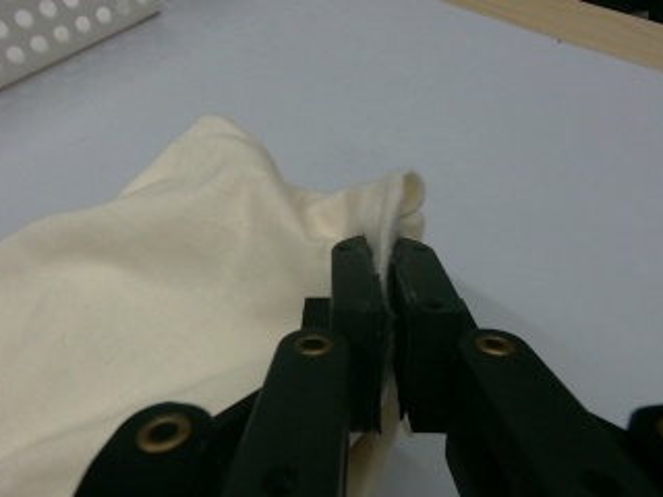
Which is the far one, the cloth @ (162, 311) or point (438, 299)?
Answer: cloth @ (162, 311)
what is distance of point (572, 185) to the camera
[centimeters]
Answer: 19.6
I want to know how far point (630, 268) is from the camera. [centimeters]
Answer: 16.9
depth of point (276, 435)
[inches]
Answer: 2.1
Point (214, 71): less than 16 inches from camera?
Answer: Yes.
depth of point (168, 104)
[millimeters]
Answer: 250
